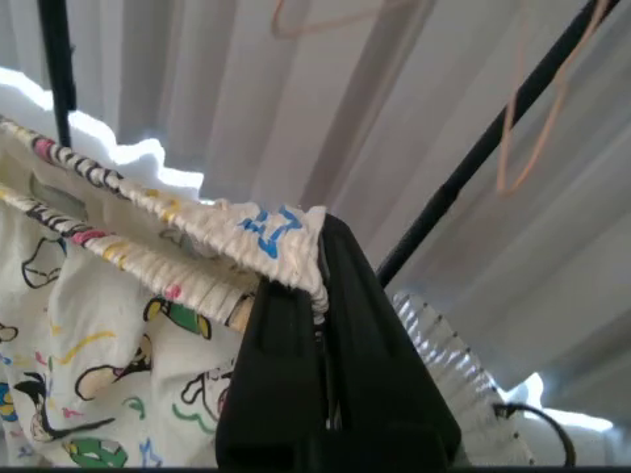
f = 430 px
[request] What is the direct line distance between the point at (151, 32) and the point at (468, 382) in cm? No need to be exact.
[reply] ~117 centimetres
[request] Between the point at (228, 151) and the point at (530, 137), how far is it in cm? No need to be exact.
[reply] ~77 centimetres
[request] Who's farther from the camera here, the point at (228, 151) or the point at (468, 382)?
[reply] the point at (228, 151)
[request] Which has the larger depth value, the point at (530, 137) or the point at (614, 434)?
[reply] the point at (614, 434)
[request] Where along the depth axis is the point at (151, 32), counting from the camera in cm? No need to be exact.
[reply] ~115 centimetres
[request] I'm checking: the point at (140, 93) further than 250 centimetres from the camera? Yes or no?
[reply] no
